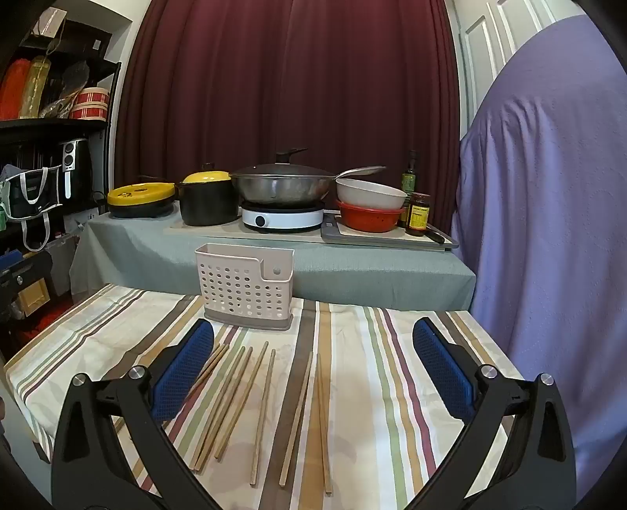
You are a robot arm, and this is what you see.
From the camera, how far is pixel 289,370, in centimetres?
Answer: 34.6 cm
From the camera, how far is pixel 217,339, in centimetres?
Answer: 39.8 cm
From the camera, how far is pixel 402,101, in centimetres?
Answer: 88.0 cm
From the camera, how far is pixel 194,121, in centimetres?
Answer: 94.7 cm
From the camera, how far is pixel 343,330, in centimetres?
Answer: 45.6 cm
